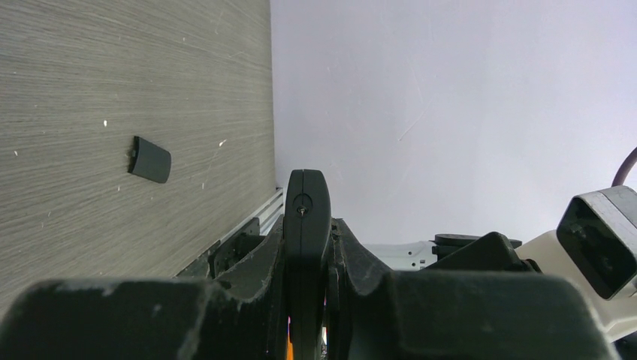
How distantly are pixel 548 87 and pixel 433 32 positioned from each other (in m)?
0.287

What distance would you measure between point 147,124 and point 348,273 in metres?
0.338

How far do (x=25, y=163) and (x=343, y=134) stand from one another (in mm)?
654

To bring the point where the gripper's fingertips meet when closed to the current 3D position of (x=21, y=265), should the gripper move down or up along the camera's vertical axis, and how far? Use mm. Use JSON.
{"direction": "down", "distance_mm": 41}

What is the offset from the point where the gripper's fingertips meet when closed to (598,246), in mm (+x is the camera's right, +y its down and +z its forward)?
(147, 15, 15)

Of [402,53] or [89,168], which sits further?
[402,53]

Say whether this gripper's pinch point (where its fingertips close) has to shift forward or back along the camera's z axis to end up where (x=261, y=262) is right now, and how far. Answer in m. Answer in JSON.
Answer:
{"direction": "back", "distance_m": 0.061}

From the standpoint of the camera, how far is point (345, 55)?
768 mm

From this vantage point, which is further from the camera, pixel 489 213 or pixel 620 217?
pixel 489 213

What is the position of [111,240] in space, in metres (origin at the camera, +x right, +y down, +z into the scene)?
(-0.194, 0.056, 0.301)

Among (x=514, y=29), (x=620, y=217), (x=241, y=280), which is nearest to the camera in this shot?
(x=241, y=280)

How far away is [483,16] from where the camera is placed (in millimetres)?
707

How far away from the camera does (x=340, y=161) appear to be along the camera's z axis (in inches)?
32.61

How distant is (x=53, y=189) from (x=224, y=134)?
0.993 ft

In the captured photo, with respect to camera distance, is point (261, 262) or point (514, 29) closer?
point (261, 262)

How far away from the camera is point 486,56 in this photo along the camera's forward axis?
72.5cm

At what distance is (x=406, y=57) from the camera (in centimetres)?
75.0

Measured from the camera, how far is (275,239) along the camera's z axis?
10.7 cm

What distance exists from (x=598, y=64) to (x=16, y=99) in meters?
0.962

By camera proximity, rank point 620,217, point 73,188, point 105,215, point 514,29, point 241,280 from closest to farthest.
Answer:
point 241,280 < point 620,217 < point 73,188 < point 105,215 < point 514,29

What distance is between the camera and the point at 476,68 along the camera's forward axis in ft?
2.407

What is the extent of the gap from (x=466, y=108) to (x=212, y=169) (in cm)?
59.3

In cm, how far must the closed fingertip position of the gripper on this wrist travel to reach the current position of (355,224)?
72.6

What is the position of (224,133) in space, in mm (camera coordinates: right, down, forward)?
(-153, -78, 526)

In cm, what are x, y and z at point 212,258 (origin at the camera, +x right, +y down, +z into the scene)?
(-16.2, 11.8, 49.4)

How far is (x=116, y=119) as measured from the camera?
302mm

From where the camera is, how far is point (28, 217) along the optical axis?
8.90 inches
